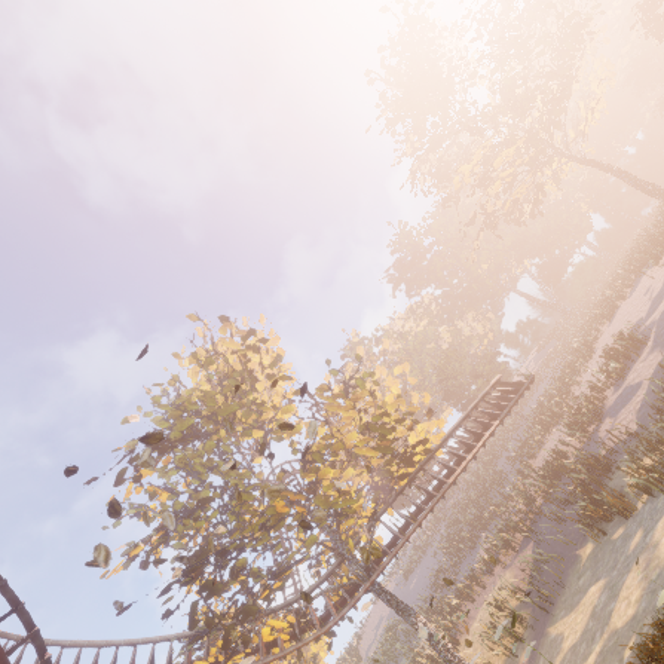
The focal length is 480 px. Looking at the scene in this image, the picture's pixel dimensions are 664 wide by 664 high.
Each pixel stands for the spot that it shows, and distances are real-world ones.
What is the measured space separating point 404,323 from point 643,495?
2189 inches

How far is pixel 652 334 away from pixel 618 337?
2952mm

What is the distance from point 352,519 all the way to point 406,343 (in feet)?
159

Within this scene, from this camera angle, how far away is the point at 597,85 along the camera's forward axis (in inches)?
1501

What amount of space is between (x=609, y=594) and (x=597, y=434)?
40.8ft

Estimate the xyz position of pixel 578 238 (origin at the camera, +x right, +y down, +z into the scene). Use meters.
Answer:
(36.16, -13.37, 67.49)

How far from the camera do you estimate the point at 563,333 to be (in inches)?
2481

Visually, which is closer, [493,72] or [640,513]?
[640,513]

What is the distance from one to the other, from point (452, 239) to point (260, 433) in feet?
206

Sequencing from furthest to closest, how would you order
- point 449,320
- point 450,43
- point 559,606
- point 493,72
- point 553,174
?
point 449,320
point 553,174
point 450,43
point 493,72
point 559,606

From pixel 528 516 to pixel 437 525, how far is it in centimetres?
4028

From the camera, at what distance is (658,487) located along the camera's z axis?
12.9m

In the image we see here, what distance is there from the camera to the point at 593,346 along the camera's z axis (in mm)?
39052

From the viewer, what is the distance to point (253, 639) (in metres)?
22.0

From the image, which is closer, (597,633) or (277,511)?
(597,633)

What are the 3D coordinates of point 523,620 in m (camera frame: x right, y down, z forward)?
(7.62, 11.45, 17.24)

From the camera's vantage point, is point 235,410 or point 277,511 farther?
point 235,410

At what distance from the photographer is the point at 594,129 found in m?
71.8

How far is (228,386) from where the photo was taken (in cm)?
2206

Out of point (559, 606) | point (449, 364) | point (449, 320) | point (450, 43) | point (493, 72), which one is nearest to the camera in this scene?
point (559, 606)

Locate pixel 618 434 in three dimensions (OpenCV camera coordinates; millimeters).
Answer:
(12881, 4627, 19805)

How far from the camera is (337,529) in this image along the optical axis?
22093mm

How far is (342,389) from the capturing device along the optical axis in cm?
2143
